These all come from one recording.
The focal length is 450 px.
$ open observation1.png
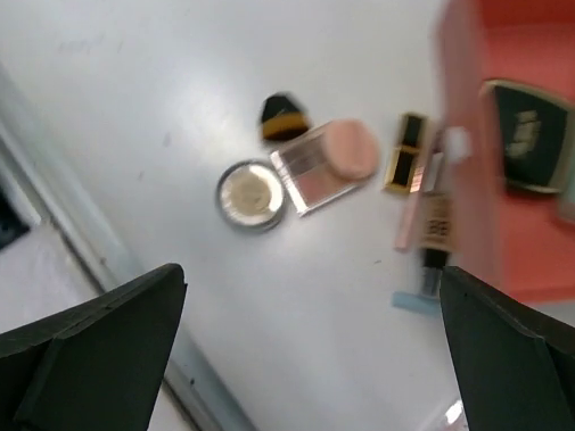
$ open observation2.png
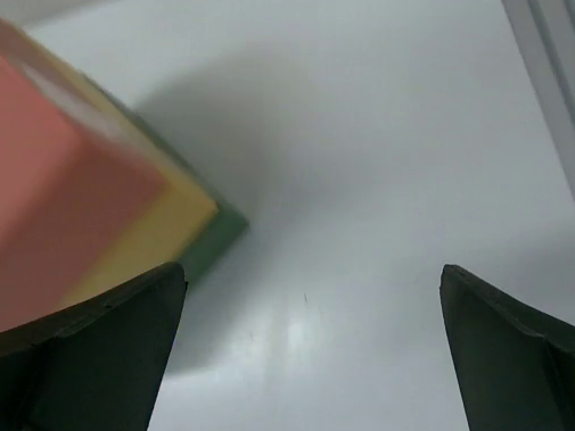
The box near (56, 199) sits 206 mm from the camera.
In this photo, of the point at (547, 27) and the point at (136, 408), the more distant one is the point at (547, 27).
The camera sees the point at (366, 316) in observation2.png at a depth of 372 mm.
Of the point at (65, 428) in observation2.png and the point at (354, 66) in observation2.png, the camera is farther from the point at (354, 66) in observation2.png.
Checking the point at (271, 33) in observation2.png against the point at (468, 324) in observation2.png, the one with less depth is the point at (468, 324) in observation2.png.
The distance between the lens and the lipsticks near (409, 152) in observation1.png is 403 mm.
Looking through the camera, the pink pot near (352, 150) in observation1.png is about 401 mm away.
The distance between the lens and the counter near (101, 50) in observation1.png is 434 mm.
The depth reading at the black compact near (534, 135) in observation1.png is 259 mm.
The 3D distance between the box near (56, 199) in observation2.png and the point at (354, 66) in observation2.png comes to 304 mm.
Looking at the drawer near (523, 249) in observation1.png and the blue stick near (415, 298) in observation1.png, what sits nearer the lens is the drawer.
